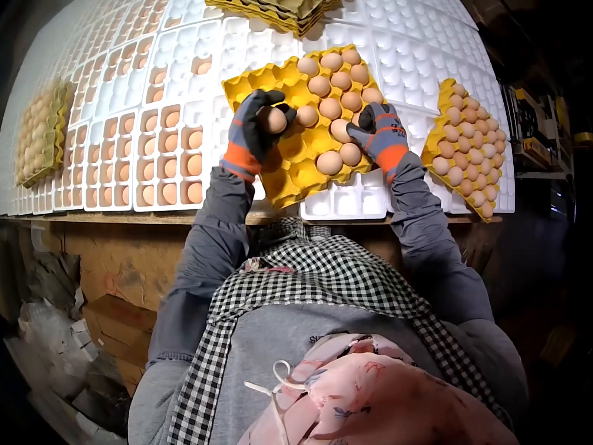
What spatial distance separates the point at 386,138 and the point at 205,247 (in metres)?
0.31

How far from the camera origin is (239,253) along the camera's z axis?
0.34 meters

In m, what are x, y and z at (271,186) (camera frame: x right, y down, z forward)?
(-0.046, -0.067, 0.421)

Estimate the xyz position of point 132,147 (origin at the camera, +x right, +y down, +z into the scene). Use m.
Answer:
(-0.371, -0.168, 0.395)

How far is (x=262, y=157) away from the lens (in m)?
0.32

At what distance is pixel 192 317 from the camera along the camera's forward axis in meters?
0.22

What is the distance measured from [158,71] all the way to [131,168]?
0.847 ft

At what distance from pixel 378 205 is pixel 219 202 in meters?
0.36

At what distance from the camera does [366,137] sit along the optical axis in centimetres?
33.9

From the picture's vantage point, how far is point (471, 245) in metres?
1.39

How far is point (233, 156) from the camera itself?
11.23 inches

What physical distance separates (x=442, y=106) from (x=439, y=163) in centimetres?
17.5

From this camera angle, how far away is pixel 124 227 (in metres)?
1.17

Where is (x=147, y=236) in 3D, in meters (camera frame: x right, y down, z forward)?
(-0.929, 0.095, 1.203)

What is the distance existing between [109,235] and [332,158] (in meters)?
1.57

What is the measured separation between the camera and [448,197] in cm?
46.9

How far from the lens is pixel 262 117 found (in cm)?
30.6

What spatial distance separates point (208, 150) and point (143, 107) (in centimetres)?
21.5
